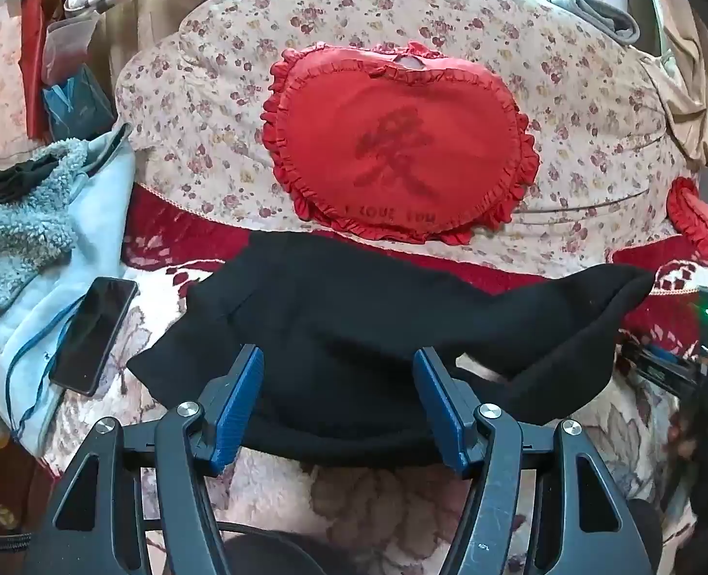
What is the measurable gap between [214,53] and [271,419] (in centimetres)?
70.4

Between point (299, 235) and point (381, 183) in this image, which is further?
point (381, 183)

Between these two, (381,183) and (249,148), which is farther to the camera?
(249,148)

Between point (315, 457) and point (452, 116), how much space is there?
42.1 cm

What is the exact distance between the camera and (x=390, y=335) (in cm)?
24.0

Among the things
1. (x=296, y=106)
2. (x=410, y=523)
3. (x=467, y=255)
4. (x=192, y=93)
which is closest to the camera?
(x=410, y=523)

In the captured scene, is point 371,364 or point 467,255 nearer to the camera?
point 371,364

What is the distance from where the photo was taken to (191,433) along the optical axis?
67mm

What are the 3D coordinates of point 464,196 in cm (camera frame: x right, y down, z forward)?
(16.4, -13.3, 40.8)

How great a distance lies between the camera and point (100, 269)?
0.30m

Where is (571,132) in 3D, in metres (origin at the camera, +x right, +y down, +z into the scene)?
(0.472, -0.326, 0.451)

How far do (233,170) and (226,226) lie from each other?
165mm

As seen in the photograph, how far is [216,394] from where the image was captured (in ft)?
0.27

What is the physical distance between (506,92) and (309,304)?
0.41 meters

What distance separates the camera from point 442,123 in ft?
1.16

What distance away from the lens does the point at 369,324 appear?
0.25 meters

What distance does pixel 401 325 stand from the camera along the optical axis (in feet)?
0.83

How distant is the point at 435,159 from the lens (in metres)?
0.38

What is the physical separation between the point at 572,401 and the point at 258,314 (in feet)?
0.88

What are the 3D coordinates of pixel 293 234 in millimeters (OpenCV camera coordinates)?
(-74, -65, 359)

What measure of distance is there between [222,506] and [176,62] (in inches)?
32.49

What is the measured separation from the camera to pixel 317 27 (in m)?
0.42

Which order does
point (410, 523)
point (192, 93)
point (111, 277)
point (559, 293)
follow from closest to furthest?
1. point (410, 523)
2. point (559, 293)
3. point (111, 277)
4. point (192, 93)
